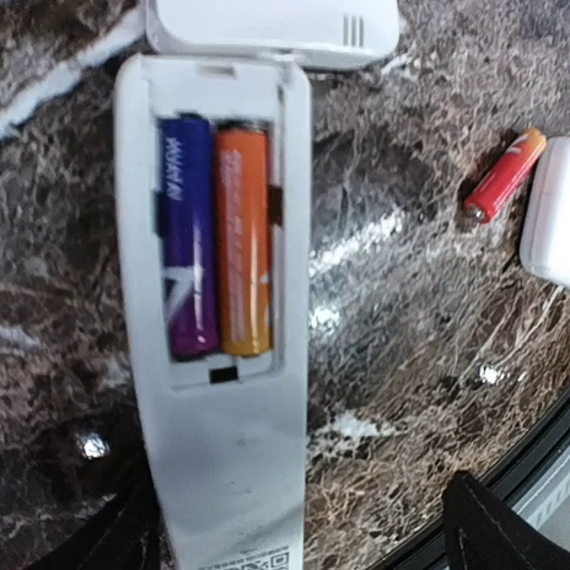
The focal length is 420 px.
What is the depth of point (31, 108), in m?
0.070
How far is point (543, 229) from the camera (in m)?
0.128
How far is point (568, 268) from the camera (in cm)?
13.3
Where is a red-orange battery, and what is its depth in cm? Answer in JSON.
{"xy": [509, 173], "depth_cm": 12.0}
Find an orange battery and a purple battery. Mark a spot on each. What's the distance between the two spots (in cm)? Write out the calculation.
Orange battery: at (242, 143), depth: about 6.9 cm
Purple battery: at (187, 134), depth: about 6.6 cm
Gap in the image plane: about 0.9 cm
Depth gap = 6.9 - 6.6 = 0.3 cm
Distance = sqrt(gap in the image plane^2 + depth gap^2) = sqrt(0.9^2 + 0.3^2) = 0.9 cm
